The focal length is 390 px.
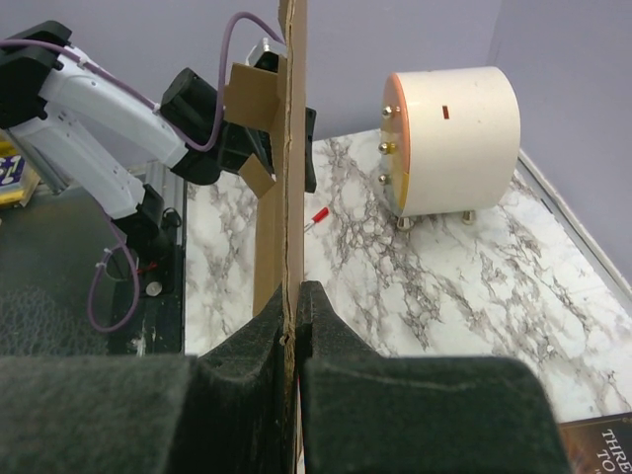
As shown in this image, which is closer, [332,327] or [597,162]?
[332,327]

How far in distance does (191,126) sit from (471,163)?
406 millimetres

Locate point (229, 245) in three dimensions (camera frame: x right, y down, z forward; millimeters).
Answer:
(-173, 13, 762)

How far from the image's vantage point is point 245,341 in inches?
3.43

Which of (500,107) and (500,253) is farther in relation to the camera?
(500,253)

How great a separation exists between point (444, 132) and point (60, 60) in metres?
0.502

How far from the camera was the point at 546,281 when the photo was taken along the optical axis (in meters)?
0.650

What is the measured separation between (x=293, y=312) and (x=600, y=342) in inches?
25.79

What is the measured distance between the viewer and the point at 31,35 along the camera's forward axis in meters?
0.449

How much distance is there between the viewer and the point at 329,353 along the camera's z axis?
8.0cm

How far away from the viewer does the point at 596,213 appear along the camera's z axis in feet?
2.229

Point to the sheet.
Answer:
(291, 148)

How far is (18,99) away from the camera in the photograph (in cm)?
45.2

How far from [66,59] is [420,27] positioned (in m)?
0.666

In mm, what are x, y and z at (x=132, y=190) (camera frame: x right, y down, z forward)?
(-297, -78, 622)

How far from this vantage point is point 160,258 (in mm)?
732

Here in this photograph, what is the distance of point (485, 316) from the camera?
2.043 ft

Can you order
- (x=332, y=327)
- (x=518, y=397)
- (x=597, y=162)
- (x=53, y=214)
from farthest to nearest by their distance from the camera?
(x=53, y=214), (x=597, y=162), (x=332, y=327), (x=518, y=397)
